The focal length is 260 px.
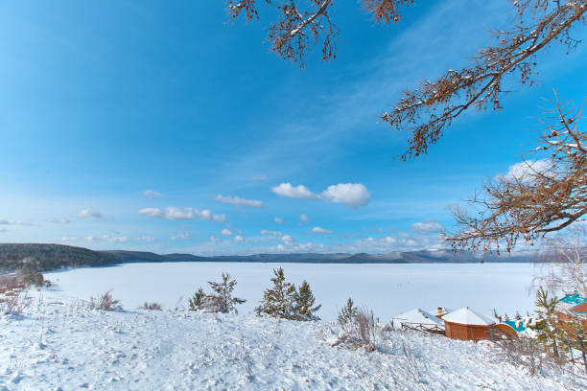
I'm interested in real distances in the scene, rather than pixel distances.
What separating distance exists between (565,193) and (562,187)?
0.08m

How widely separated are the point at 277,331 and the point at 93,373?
216 inches

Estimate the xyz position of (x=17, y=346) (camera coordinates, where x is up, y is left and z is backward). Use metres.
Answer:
(-2.77, 5.06, -4.72)

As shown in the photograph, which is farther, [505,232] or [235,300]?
[235,300]

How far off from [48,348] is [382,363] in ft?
23.9

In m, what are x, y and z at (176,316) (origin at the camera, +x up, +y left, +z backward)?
(-4.30, 4.16, -9.11)

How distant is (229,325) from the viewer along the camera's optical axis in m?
8.77

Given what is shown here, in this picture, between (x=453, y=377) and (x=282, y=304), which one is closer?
(x=453, y=377)

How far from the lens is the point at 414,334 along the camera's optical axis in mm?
12508

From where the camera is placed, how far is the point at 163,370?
4.76 meters

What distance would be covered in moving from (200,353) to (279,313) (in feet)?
51.7

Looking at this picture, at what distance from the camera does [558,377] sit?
22.5 feet

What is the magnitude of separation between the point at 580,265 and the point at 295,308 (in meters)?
19.5

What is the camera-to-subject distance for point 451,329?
66.6 ft

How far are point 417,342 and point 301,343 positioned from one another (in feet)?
17.7

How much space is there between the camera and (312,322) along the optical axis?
10.9 meters

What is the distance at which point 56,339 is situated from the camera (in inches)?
210

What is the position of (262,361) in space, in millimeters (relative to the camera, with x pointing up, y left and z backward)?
(-3797, 711, -5867)

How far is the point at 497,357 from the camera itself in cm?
870

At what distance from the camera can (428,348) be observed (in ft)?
30.6

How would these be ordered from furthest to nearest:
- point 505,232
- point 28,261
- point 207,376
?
point 28,261, point 207,376, point 505,232

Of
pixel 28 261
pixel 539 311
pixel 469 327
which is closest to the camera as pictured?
pixel 539 311

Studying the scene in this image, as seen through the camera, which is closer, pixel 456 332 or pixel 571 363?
pixel 571 363
